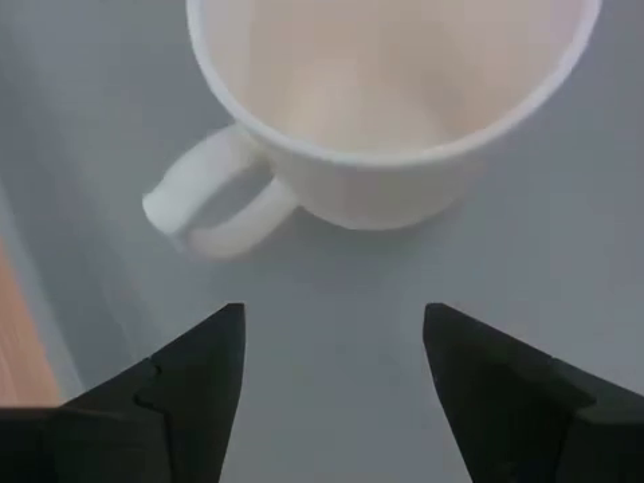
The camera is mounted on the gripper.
(1) Looking at this photo, is the point at 412,167 or the point at 544,409 farther from where the picture was taken?
Solution: I'd go with the point at 412,167.
(2) Which sits closer to the camera, the point at 173,350 or the point at 596,168, in this frame?
Solution: The point at 173,350 is in front.
(3) Camera distance of the point at 85,262?
Solution: The camera is 0.181 metres from the point at 85,262.
(4) how far away is the point at 596,168 from the point at 38,391
Solution: Roughly 0.247 metres in a straight line.
(5) How far away does the point at 38,391 sit from the point where this was shot?
Solution: 0.178 metres from the camera.
(6) Length of the straight line joining the point at 28,26 and the point at 544,409?
Solution: roughly 0.263 metres
